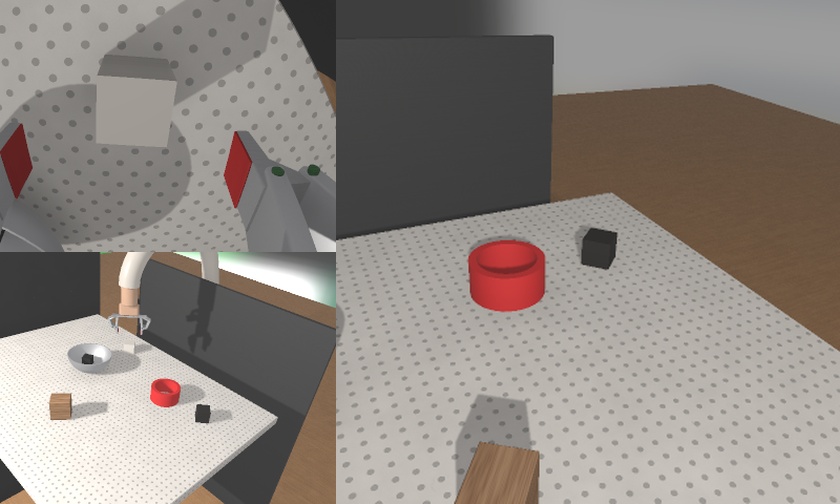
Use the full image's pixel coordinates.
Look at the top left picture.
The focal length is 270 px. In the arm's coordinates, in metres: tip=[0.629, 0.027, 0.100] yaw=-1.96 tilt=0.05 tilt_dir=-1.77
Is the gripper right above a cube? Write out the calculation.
Cube: at (134, 101)
Going straight down, the gripper lands at: (127, 109)
Offset right in the image: about 0.004 m
Offset up in the image: about 0.005 m
Image right, in the arm's axes = (cos(yaw), sin(yaw)) = (cos(-1.96), sin(-1.96)) = (-0.379, -0.925)
Image up, in the arm's axes = (-sin(yaw), cos(yaw)) = (0.925, -0.379)
Move = offset right * image right + offset up * image up = 0.004 * (-0.379, -0.925) + 0.005 * (0.925, -0.379) = (0.003, -0.006) m
Target = tip + move = (0.629, 0.027) + (0.003, -0.006) = (0.632, 0.021) m
Distance to move = sqrt(0.003^2 + (-0.006)^2) = 0.007 m
Lined up (within 0.02 m)? 0.007 < 0.02, so yes
